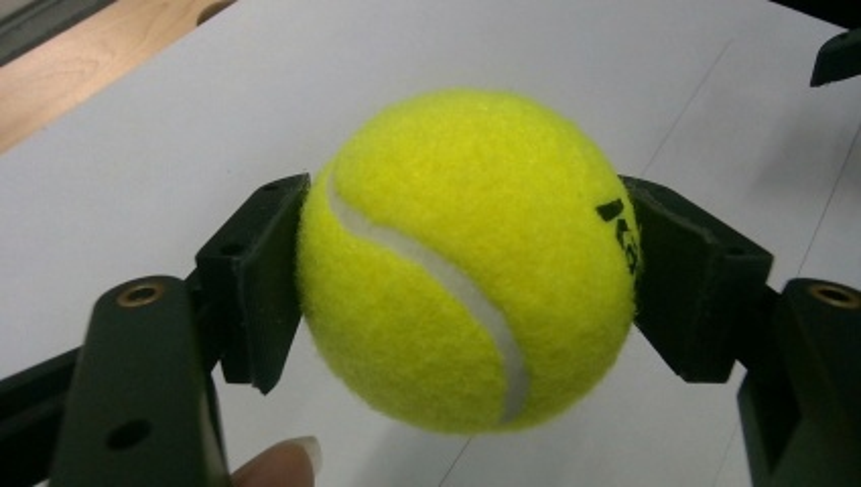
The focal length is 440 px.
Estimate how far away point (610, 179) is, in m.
0.084
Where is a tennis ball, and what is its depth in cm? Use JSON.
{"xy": [470, 238], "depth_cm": 7.2}
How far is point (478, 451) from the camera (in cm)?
18.5
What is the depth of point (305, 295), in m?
0.090
